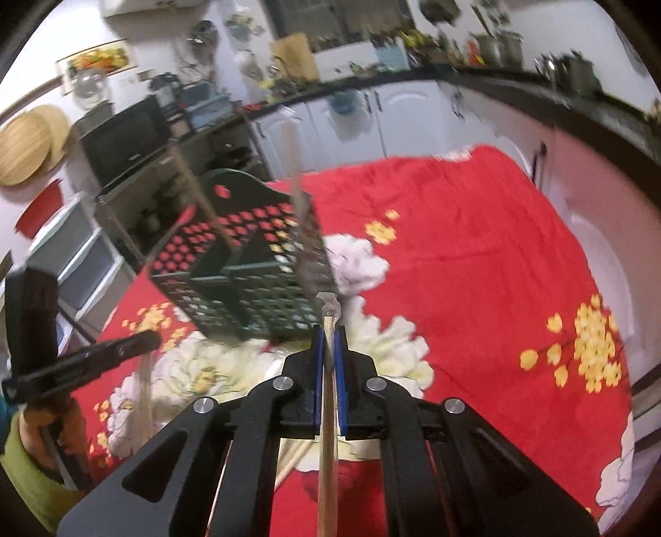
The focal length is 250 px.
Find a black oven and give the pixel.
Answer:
[123,136]

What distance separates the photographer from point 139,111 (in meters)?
0.673

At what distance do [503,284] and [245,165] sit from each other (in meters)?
1.666

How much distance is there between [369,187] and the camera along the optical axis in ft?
1.409

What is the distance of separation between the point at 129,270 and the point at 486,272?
3.973 feet

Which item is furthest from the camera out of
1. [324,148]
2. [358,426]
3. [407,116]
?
[324,148]

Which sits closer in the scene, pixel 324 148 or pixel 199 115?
pixel 199 115

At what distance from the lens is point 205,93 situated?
4.163ft

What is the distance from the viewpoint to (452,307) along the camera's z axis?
217mm

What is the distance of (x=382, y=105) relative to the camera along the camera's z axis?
4.189 ft

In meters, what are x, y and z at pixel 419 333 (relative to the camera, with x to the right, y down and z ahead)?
(0.081, 0.056, 0.212)

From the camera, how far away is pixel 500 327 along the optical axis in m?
0.183

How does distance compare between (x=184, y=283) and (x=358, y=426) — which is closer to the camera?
(x=358, y=426)

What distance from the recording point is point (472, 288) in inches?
8.76

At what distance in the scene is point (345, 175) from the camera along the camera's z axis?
486 mm

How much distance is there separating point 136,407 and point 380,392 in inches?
13.18

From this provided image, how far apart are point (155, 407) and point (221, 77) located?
2.222 m

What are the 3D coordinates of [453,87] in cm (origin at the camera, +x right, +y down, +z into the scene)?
(56.5, -82.8, 81.5)
